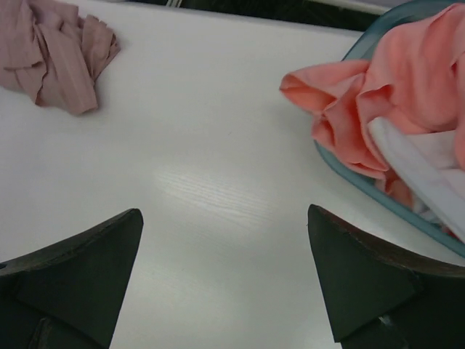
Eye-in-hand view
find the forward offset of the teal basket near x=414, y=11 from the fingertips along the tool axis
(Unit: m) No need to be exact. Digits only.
0.29

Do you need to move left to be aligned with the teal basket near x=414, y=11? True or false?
false

